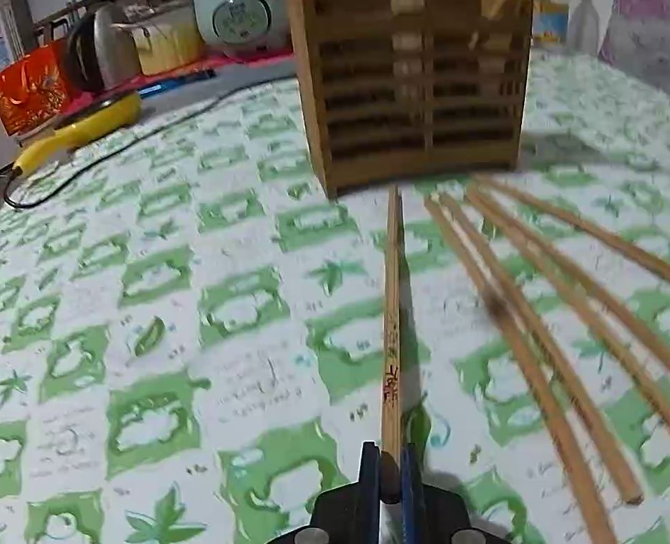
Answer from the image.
viewer distance to the spot at <537, 531>: 0.103 m
depth at the spot at <440, 220>: 0.237 m
point-to-point distance the spot at <197, 199>–the spot at <84, 183>: 0.190 m
camera range to the spot at <244, 254>: 0.233 m
lens-to-spot at <197, 199> distance: 0.295 m
